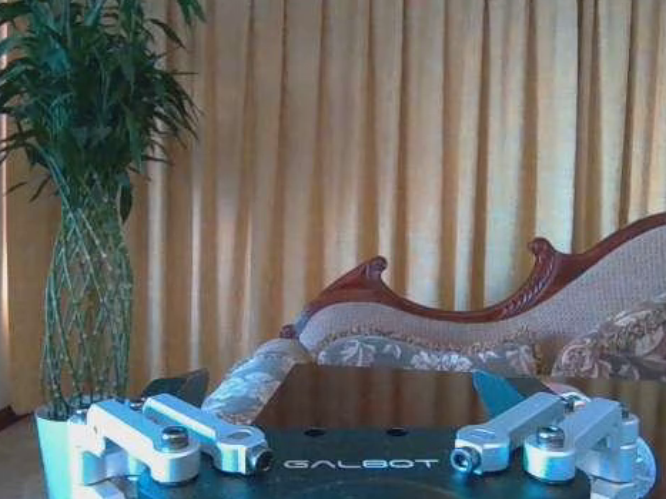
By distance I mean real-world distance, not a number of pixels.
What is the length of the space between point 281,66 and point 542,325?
1.571m

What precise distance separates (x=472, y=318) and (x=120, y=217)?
1.354 metres

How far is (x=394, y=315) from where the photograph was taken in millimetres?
1968

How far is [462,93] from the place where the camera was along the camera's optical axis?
2472 millimetres

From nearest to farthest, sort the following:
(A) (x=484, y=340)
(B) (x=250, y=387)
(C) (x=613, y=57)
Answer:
(B) (x=250, y=387) < (A) (x=484, y=340) < (C) (x=613, y=57)

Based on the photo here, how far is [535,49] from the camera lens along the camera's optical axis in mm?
2441

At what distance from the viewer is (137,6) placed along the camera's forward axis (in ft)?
6.724

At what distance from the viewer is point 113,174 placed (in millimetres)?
1946

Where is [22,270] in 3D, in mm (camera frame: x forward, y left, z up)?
(2657, 1505, -100)

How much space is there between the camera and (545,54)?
2431mm

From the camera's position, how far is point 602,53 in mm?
2432

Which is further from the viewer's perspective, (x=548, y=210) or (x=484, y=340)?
(x=548, y=210)

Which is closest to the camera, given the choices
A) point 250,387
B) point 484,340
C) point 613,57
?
point 250,387

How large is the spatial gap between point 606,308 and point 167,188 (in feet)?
6.216

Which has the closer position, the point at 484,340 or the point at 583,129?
the point at 484,340

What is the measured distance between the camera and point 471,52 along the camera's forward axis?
246.3 centimetres

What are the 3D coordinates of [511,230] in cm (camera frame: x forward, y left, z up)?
(247.5, -77.7, 8.5)

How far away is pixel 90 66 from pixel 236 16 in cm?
92.5

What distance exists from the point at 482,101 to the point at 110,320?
1.794m

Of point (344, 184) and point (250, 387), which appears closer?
point (250, 387)

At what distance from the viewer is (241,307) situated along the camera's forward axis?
2620 mm

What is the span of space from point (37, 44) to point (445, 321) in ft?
5.428

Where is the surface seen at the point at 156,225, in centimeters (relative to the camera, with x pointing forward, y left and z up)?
(261.6, 83.3, 11.1)
